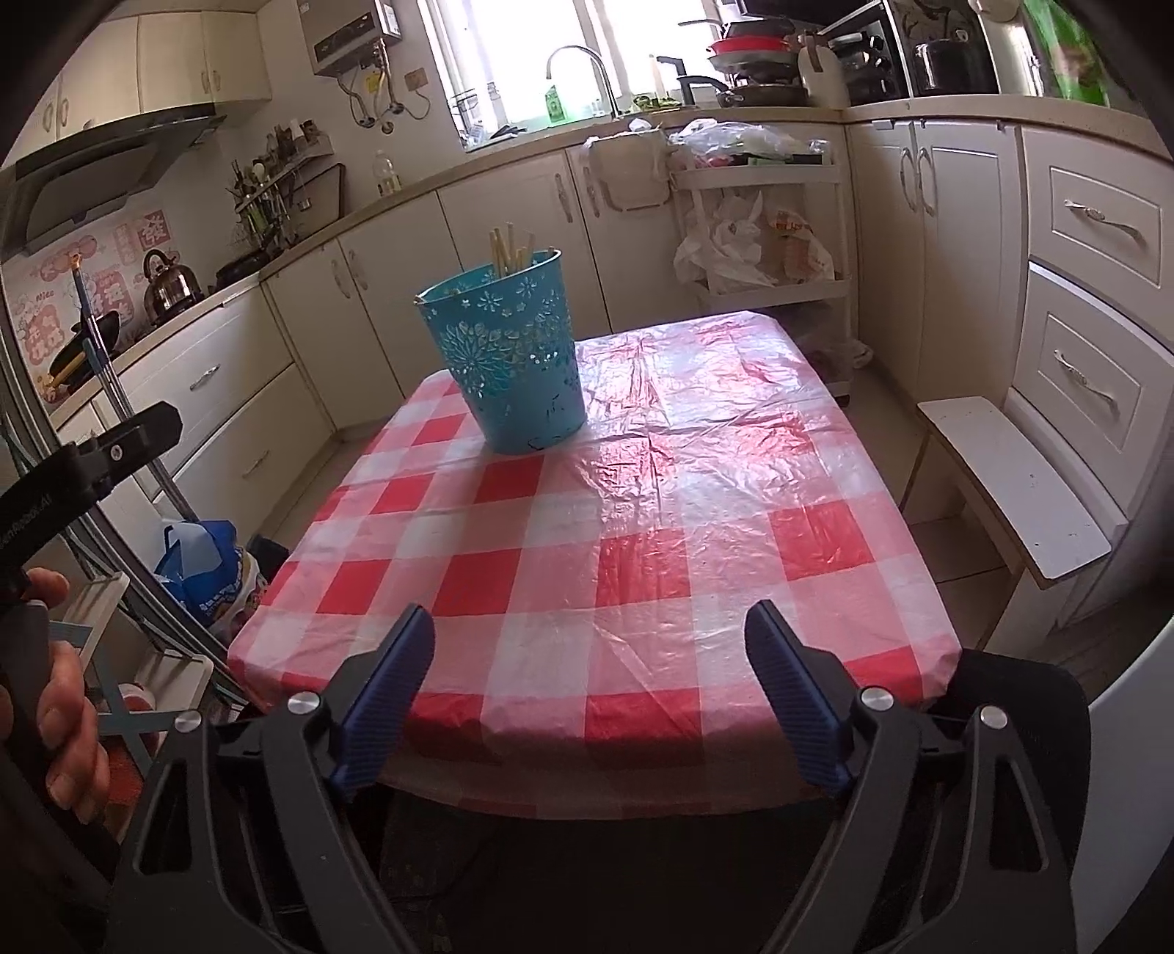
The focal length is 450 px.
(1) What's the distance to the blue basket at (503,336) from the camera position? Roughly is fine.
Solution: 33 centimetres
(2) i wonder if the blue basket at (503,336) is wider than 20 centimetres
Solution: No
